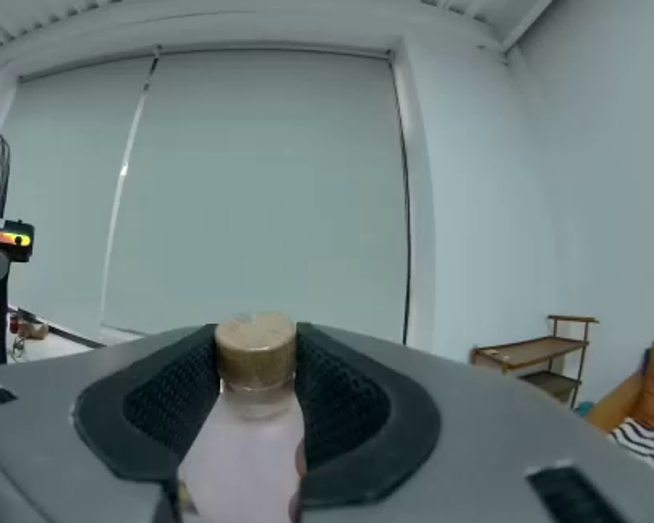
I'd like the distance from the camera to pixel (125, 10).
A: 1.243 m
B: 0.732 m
B
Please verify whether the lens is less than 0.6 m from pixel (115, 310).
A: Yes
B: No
B
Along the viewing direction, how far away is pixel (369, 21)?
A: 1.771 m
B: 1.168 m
B
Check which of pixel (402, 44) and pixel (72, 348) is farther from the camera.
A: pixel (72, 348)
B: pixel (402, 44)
B
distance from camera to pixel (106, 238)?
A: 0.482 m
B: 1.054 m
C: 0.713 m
B
